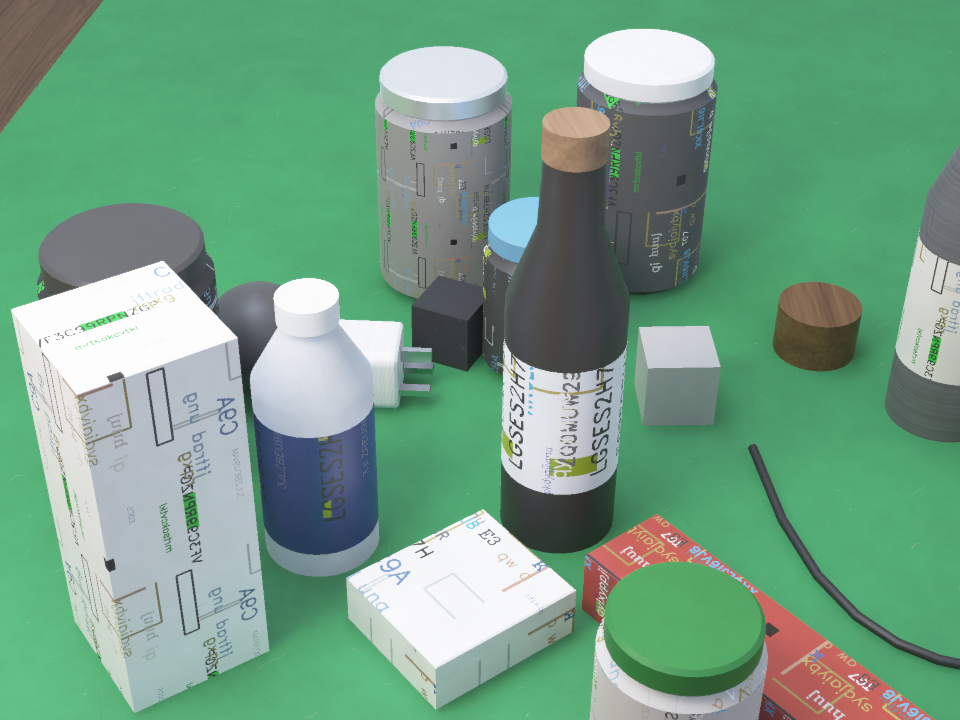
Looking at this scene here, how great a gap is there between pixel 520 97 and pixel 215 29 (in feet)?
0.95

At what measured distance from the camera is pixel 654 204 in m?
0.94

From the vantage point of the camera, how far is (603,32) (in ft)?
4.33

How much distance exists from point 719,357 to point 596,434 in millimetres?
207

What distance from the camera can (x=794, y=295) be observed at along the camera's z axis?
92.8 cm

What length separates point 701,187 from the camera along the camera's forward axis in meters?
0.95

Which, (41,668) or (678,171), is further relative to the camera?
(678,171)

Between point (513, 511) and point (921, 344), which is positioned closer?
point (513, 511)

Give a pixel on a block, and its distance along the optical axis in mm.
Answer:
[676,375], 854 mm

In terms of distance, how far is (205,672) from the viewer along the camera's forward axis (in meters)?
0.71

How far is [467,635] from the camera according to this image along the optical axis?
70.0cm

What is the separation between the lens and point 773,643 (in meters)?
0.69

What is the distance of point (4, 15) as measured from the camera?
297.6 cm

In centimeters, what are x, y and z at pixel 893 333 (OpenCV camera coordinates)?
(25.8, -1.7, 95.2)

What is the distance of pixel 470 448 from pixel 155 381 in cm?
27.9

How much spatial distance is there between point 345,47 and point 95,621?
27.76 inches

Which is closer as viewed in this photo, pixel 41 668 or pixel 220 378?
pixel 220 378

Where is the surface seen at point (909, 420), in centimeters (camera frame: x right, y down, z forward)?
(24.4, 3.4, 86.8)
